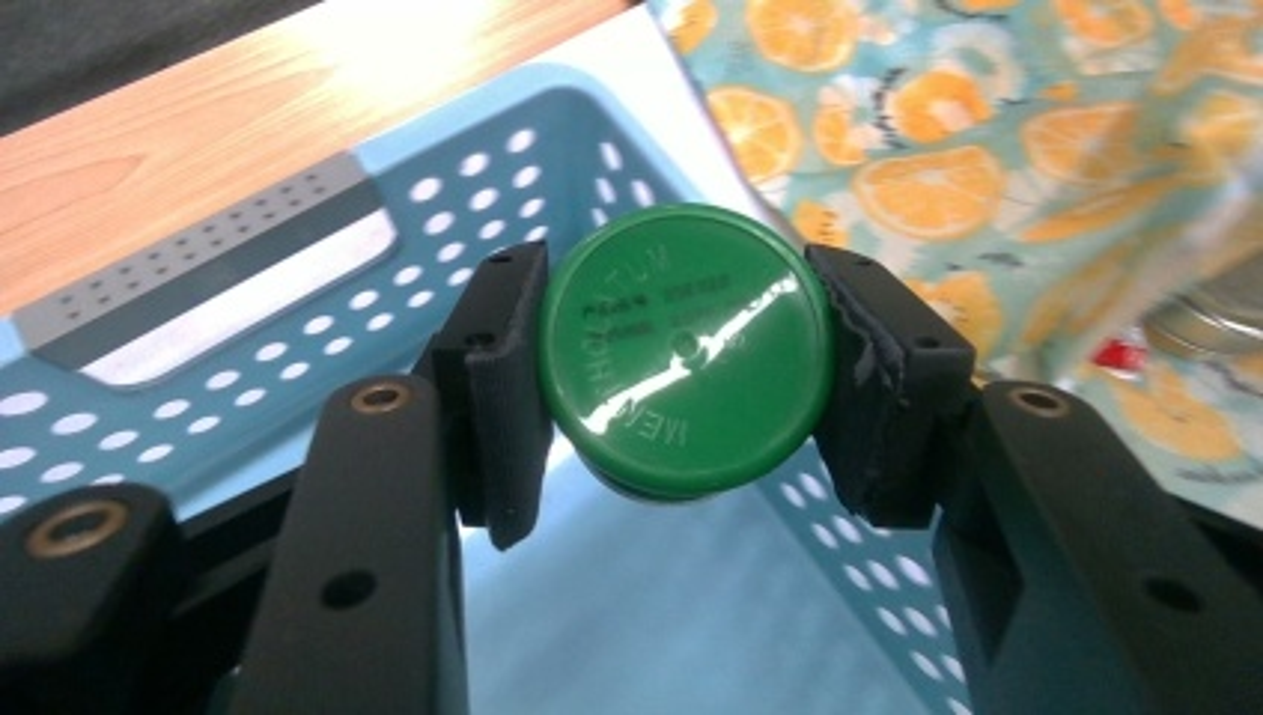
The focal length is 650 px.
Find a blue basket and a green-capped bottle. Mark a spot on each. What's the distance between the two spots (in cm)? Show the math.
Blue basket: at (448, 192), depth ≈ 17.8 cm
Green-capped bottle: at (686, 350), depth ≈ 8.6 cm
Gap across the image ≈ 7.3 cm
Depth gap = 17.8 − 8.6 = 9.2 cm
Total distance = √(gap across the image² + depth gap²) = √(7.3² + 9.2²) = 11.7 cm
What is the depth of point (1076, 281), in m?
0.197
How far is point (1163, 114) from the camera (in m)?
0.195
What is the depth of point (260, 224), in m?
0.150
